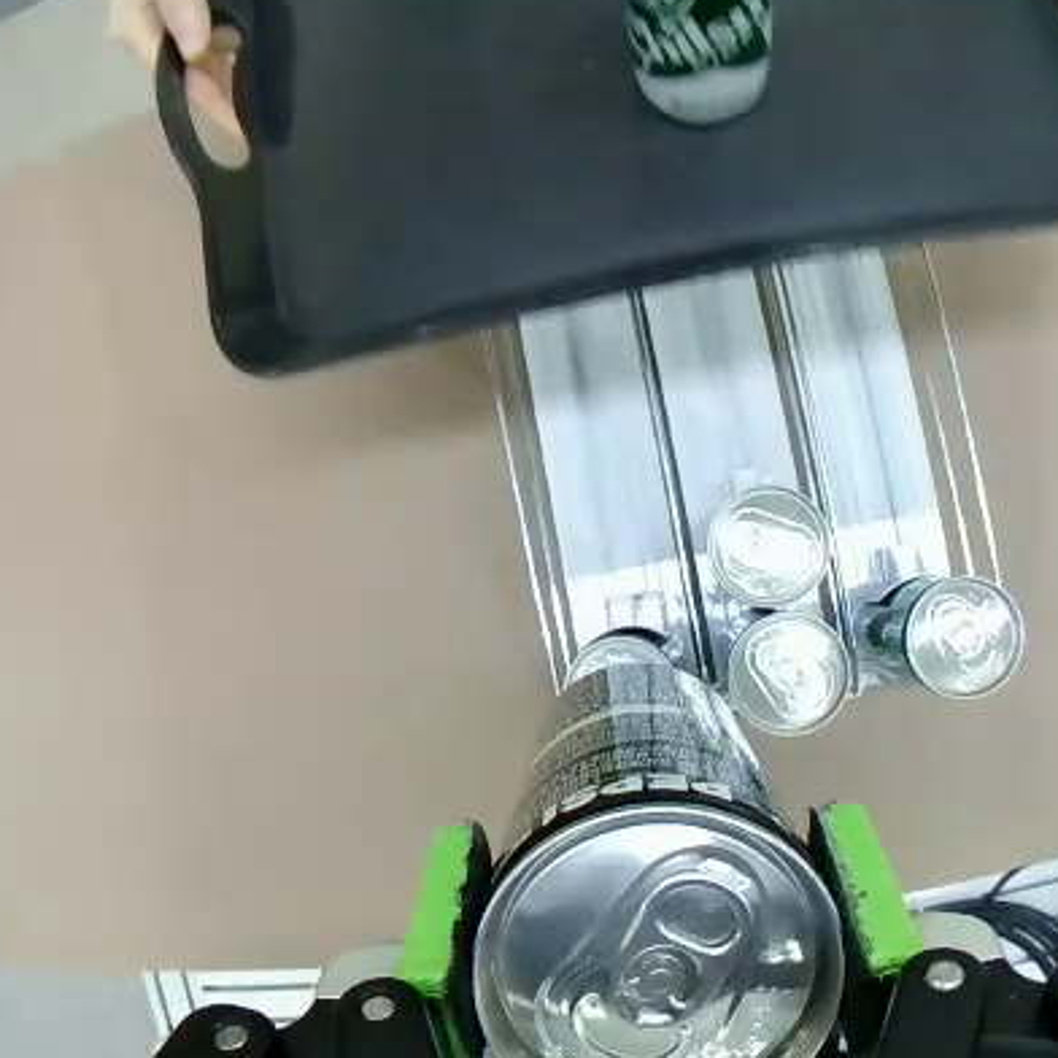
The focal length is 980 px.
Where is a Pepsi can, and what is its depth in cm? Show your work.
Location: (657, 943)
Edges: (473, 994), (784, 825)
Size in pixels = √((784 − 473)² + (994 − 825)²) = 354 px
Real size ≈ 4.9 cm
Depth = focal length × real size ÷ size in pixels = 980 × 4.9 ÷ 354 = 13.6 cm
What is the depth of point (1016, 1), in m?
0.36
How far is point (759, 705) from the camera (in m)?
0.40
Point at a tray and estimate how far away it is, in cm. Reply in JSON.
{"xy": [473, 130], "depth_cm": 38.9}
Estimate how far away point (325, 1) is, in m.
0.39
